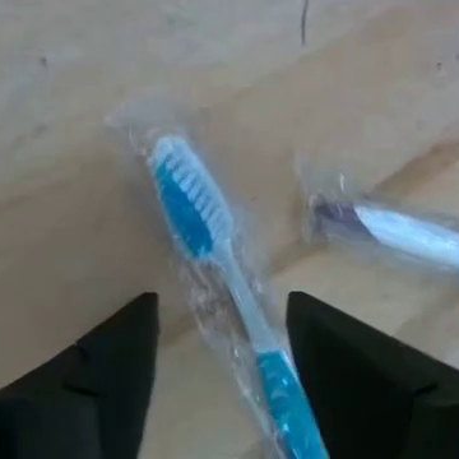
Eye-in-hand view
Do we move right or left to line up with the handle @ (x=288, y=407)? right
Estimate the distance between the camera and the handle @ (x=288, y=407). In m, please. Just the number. 0.116
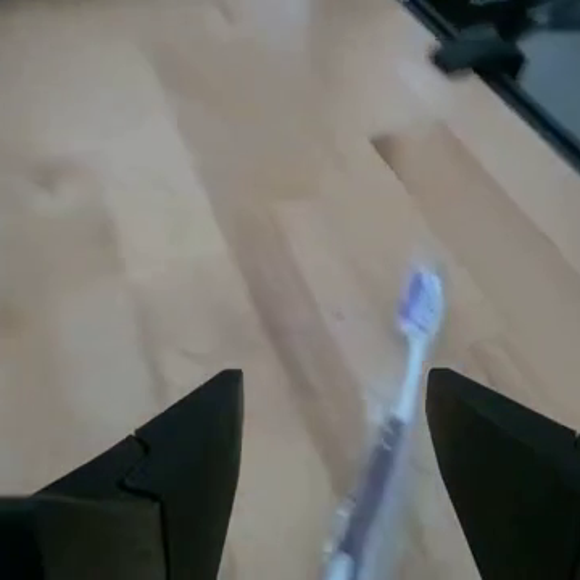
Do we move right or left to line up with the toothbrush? right
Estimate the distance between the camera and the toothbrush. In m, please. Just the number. 0.180
